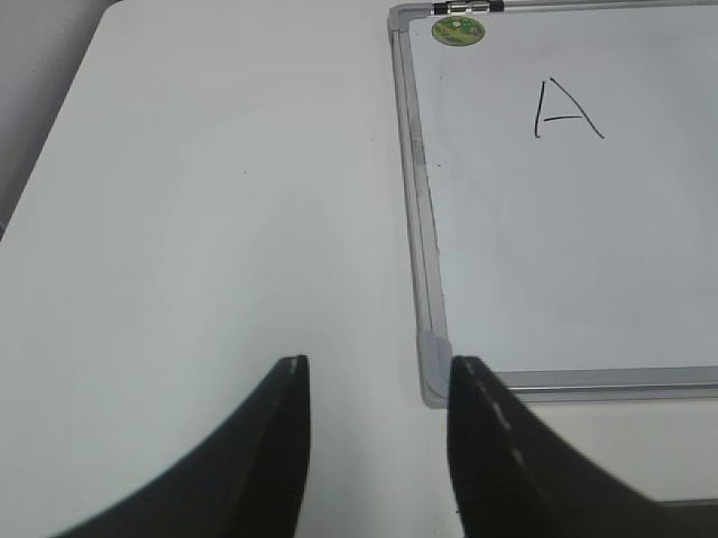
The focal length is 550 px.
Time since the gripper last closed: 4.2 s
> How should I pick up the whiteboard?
Grip it by its grey frame and keep it level, without rubbing the writing surface.
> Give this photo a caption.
A gripper reaches toward a whiteboard marked with a letter A.
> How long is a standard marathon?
About 42.2 km
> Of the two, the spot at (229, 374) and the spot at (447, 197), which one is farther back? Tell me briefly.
The spot at (447, 197), I'd say.
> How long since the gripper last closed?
4.2 s
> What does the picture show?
A grey-framed whiteboard with a hand-drawn letter A and a green oval magnet-like piece lies on a plain white surface, with two dark gripper fingers in front.
